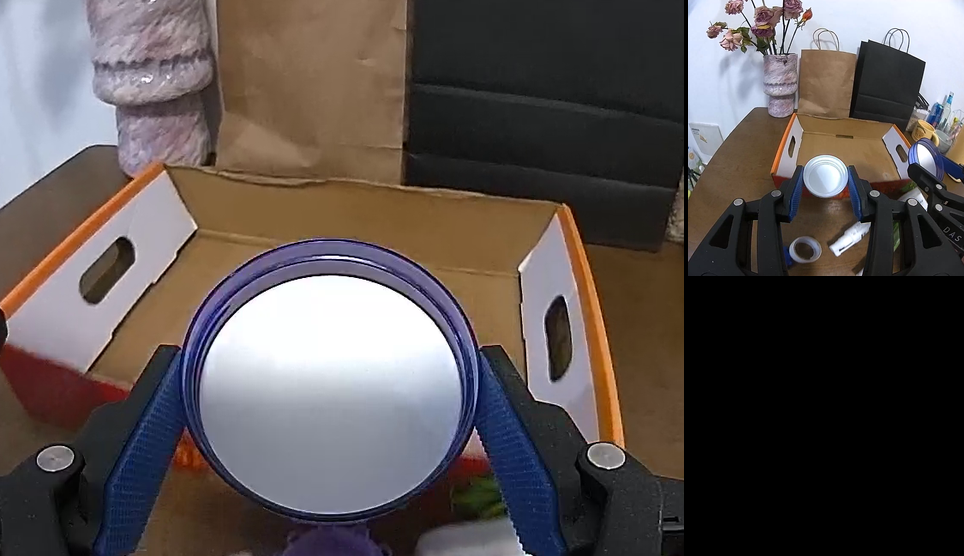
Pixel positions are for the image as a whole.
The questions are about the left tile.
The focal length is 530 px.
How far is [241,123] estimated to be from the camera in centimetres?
53.3

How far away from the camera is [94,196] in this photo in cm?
51.6

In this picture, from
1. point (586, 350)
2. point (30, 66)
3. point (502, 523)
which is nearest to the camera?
point (502, 523)

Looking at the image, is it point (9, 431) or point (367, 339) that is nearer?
point (367, 339)

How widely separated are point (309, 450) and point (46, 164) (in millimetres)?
784

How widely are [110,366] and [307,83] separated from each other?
31.4 centimetres

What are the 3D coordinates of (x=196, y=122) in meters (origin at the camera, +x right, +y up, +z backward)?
(-0.157, 0.165, -0.535)

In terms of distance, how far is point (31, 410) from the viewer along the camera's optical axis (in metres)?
0.28

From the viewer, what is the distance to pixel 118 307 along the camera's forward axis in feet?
1.15

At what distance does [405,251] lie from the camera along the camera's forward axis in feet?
1.36

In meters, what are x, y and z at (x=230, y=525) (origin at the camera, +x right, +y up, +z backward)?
(-0.055, -0.126, -0.241)

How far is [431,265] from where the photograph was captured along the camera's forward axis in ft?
1.36

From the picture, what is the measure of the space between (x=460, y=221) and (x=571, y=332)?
0.447 feet

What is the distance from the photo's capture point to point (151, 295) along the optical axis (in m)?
0.38

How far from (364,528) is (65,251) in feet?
0.81

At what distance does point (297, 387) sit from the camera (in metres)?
0.12

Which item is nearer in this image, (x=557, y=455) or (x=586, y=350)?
(x=557, y=455)
